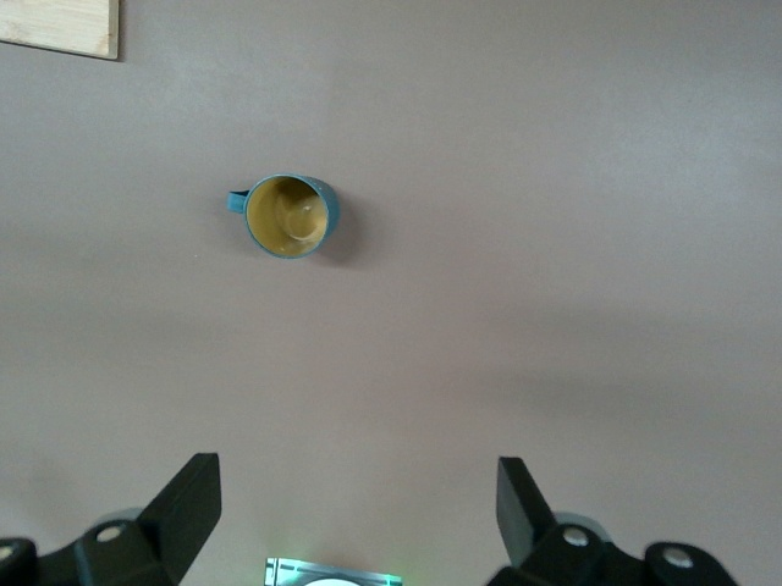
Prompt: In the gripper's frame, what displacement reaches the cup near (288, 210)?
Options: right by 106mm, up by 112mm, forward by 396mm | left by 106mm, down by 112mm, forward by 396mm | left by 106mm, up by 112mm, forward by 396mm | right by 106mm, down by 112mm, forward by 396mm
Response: left by 106mm, up by 112mm, forward by 396mm

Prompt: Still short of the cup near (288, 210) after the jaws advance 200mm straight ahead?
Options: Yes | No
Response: Yes

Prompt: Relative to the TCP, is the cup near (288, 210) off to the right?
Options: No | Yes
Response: No

